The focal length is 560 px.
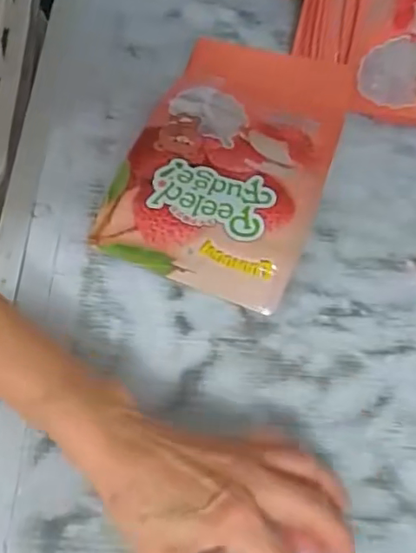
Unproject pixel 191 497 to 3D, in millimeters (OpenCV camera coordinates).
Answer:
(-9, 115, 294)

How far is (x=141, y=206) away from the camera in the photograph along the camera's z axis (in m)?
0.447

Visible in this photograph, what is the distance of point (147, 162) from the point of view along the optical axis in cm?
46.4

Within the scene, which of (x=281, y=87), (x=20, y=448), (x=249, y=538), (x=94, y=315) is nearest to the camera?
(x=249, y=538)

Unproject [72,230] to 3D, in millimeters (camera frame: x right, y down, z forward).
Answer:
(-110, -38, 445)

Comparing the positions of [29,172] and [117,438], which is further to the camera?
[29,172]

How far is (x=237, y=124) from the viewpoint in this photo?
509 millimetres

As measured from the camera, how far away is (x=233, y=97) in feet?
1.763

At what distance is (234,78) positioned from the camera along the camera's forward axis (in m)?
0.554

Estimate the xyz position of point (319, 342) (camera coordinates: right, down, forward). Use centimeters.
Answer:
(8.0, 4.9, 42.6)

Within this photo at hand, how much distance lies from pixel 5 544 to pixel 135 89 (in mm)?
415

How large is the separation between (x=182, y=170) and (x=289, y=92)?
155 millimetres

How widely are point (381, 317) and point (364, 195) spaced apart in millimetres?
123

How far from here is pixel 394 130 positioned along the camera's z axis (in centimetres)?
55.5

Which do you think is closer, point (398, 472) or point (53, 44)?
point (398, 472)

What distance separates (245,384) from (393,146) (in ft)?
0.944

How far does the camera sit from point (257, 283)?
1.427ft

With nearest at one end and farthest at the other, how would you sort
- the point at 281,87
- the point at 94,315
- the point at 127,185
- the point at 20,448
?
the point at 20,448, the point at 94,315, the point at 127,185, the point at 281,87

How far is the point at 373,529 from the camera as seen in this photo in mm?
360

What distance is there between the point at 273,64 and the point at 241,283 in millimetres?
249

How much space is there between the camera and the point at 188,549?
11.65 inches

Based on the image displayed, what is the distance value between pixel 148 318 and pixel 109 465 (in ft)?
0.451

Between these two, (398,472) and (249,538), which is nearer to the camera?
(249,538)
